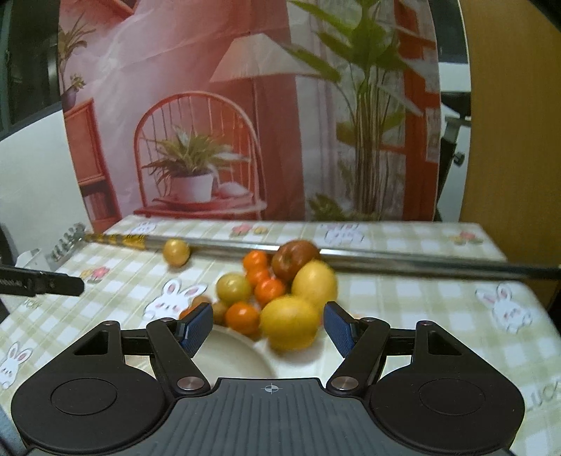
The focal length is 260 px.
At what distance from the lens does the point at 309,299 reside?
28.5cm

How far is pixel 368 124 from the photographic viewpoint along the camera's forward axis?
23.12 inches

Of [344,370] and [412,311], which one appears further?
[412,311]

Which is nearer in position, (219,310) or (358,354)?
(358,354)

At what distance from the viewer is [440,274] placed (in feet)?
1.099

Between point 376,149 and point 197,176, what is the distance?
51.3 centimetres

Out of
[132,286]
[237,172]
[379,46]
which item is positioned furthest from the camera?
[237,172]

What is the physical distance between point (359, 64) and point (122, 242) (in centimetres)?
70.3

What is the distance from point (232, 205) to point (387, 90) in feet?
1.795

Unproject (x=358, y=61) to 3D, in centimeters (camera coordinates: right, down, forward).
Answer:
(22.0, -45.7, 50.8)

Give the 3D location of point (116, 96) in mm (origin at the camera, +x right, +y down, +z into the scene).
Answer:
(-490, -477, 635)

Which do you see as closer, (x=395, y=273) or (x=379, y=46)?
(x=395, y=273)

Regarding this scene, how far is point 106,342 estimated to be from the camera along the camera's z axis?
73 mm

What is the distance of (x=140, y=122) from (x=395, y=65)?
2.435ft

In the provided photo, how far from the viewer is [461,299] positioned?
0.285m

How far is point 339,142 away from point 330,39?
0.282 meters

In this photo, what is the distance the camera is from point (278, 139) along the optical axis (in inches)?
25.82

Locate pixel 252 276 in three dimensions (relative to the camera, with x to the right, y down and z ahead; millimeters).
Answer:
(-23, 41, 353)

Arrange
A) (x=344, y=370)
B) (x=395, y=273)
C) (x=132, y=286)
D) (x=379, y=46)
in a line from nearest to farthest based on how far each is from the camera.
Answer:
(x=344, y=370), (x=395, y=273), (x=132, y=286), (x=379, y=46)

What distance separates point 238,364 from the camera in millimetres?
245

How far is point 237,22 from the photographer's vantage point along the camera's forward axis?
1.618 ft

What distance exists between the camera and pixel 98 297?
1.207 ft

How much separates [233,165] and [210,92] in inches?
8.67
